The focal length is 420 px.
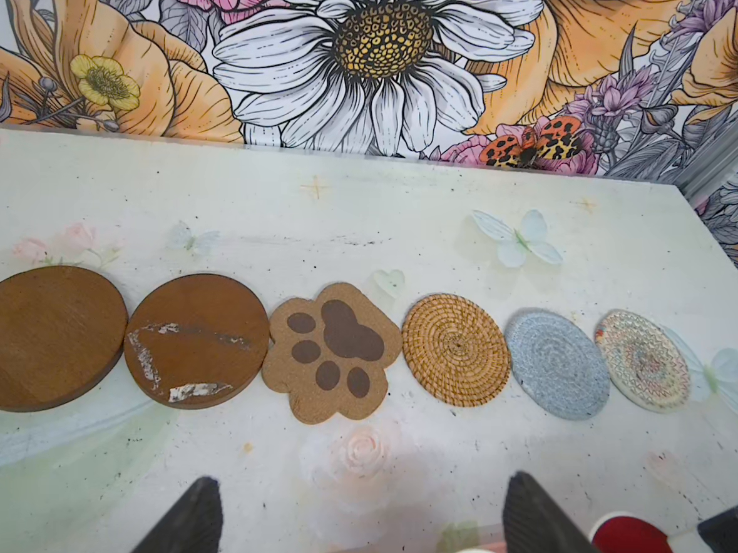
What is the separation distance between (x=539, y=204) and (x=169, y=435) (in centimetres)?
49.0

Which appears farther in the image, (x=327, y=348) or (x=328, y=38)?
(x=328, y=38)

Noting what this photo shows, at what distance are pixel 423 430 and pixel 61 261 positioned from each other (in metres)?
0.335

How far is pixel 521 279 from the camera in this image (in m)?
0.479

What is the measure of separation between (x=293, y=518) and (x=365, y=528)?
0.168 feet

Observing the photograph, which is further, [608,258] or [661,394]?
[608,258]

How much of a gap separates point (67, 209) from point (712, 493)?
25.10 inches

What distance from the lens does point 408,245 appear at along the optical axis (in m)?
0.463

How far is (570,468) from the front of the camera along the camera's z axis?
1.215 feet

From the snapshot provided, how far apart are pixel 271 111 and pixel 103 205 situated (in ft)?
0.658

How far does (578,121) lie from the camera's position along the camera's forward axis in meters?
0.571

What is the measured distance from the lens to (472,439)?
1.188 feet

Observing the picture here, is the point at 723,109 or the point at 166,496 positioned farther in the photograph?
the point at 723,109

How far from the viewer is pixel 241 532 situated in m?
0.288

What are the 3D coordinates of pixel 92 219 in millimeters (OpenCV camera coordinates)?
(-256, -50, 387)

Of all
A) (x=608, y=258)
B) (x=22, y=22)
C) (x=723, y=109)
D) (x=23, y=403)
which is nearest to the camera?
(x=23, y=403)

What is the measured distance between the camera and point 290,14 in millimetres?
402

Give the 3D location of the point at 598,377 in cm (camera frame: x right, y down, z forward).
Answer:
(22.5, 9.2, 42.0)

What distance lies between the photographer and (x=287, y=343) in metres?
0.360

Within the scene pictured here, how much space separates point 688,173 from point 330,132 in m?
0.593

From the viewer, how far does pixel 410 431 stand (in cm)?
35.2

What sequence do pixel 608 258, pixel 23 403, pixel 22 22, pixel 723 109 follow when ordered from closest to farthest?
pixel 23 403, pixel 22 22, pixel 608 258, pixel 723 109

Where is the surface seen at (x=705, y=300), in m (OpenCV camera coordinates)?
(0.423, 0.027, 0.536)
